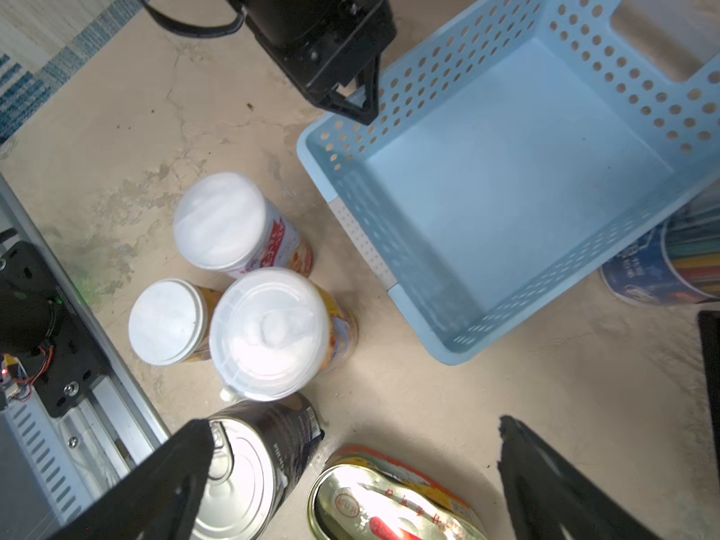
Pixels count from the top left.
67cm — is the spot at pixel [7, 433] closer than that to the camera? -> Yes
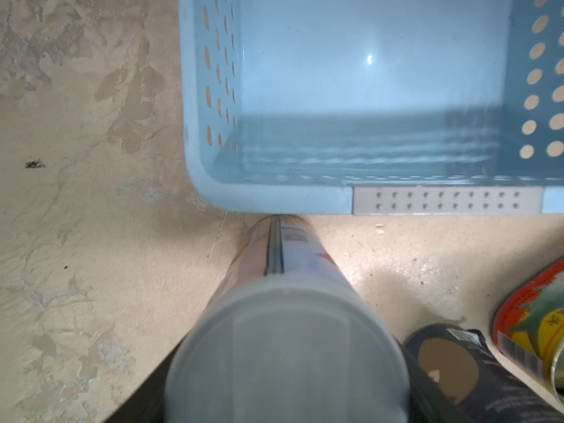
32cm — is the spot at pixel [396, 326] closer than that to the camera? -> Yes
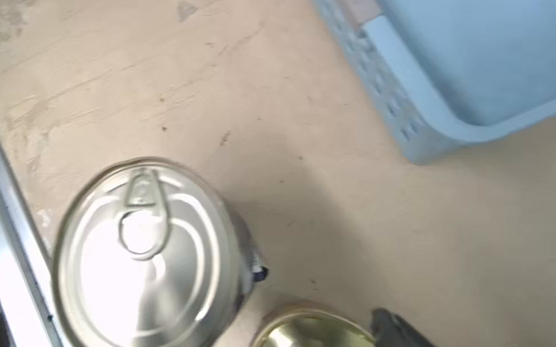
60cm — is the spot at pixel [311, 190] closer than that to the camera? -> Yes
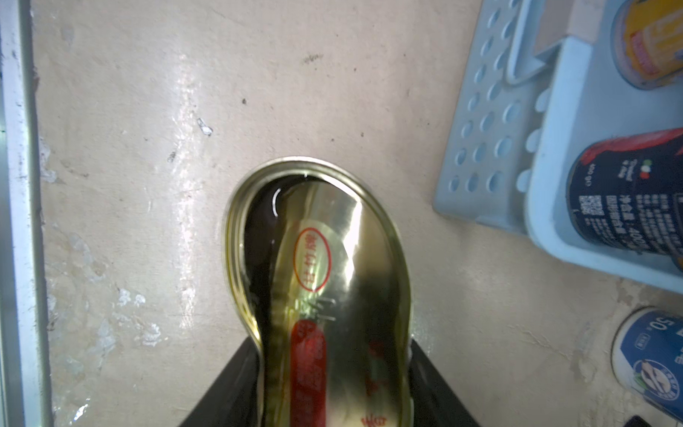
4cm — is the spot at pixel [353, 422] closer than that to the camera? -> No
